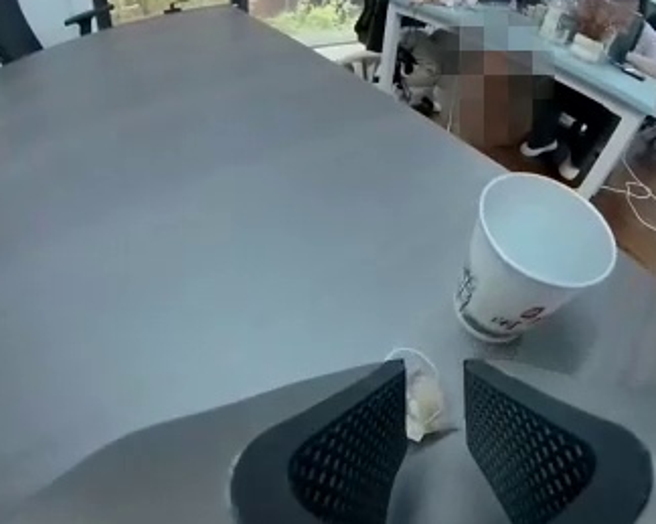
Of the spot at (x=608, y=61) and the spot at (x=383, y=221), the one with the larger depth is the spot at (x=608, y=61).
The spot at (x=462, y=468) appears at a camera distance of 12.5 cm.
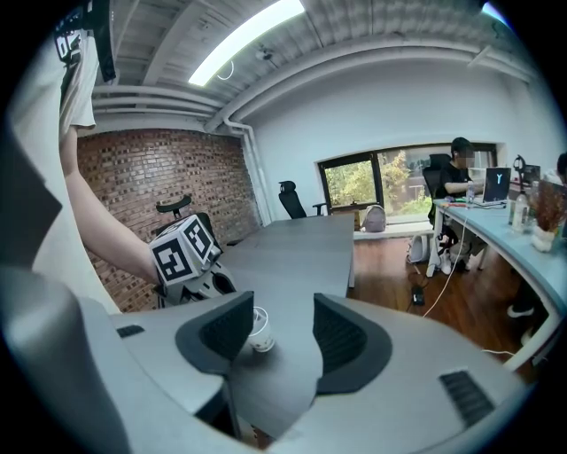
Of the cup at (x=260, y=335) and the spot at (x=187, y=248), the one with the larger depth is the cup at (x=260, y=335).
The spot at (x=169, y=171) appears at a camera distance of 124.2 cm.
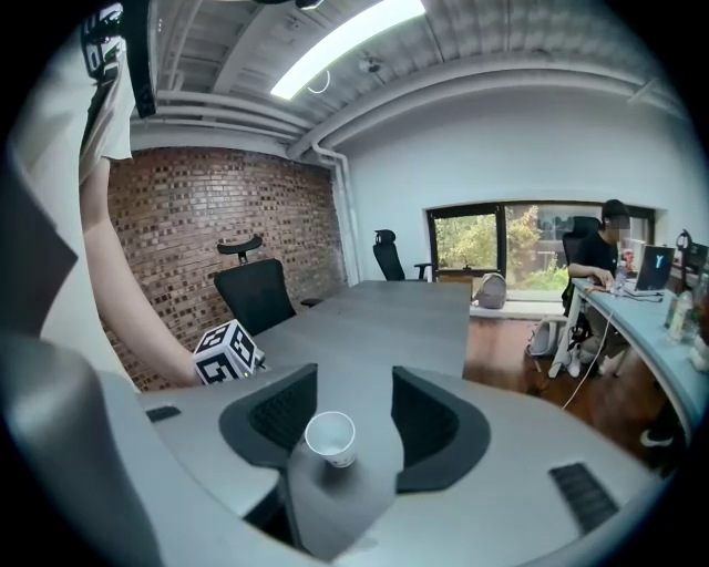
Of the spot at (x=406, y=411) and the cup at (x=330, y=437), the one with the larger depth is the cup at (x=330, y=437).
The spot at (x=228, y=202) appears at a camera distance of 125.7 cm.
